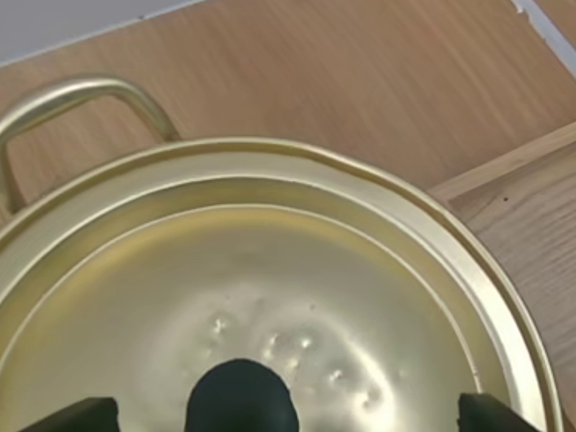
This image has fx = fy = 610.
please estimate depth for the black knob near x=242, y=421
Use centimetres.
12.7
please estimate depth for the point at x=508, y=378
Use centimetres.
16.0
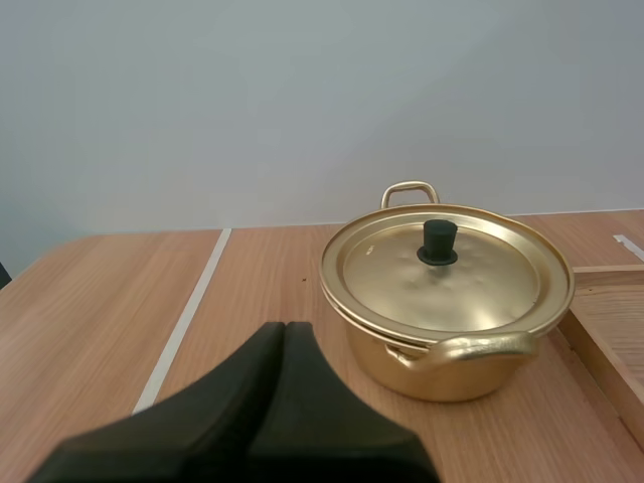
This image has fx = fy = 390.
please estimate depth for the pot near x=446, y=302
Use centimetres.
23.7
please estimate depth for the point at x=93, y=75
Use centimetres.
40.2
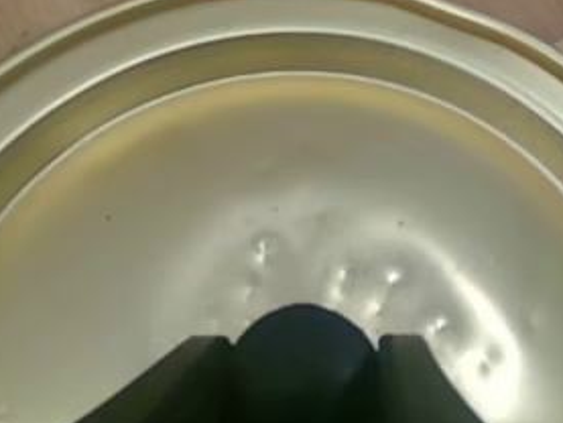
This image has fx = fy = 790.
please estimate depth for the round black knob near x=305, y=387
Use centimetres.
11.2
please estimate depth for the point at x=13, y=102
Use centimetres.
15.2
